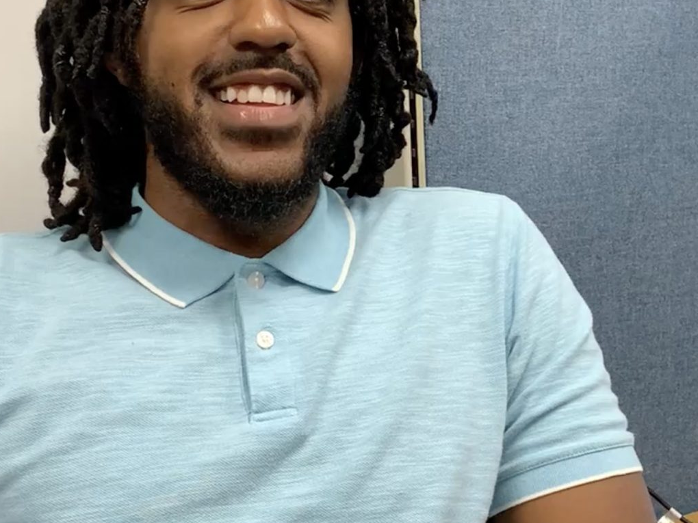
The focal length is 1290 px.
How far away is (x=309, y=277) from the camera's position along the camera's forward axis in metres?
1.03

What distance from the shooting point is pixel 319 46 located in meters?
1.06

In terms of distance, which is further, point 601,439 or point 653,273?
point 653,273

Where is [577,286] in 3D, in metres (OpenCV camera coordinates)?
(0.24, 0.03, 1.36)

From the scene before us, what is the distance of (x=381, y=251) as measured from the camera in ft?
3.53

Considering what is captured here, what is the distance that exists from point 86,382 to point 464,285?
1.01ft

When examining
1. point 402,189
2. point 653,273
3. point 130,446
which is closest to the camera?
point 130,446

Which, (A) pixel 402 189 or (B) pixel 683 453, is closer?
(A) pixel 402 189

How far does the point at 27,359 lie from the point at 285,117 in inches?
10.6

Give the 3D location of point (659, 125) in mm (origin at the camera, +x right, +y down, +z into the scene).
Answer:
(341, -149, 1395)

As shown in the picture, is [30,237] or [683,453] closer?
[30,237]

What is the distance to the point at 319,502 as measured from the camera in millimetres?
963

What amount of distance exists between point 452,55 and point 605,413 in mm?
391

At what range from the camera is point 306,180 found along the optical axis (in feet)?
3.45

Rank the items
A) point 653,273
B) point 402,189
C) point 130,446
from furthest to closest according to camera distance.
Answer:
point 653,273, point 402,189, point 130,446

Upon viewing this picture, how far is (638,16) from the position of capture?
137 centimetres

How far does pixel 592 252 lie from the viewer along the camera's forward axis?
136cm

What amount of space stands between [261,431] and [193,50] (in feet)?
1.00

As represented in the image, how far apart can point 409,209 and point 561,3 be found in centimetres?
33

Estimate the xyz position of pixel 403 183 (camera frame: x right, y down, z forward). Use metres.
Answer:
(0.05, -0.08, 1.25)

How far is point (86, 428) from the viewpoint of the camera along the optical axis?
0.95 m

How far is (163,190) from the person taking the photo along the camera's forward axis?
1.08 meters

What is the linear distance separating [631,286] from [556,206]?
0.14 m
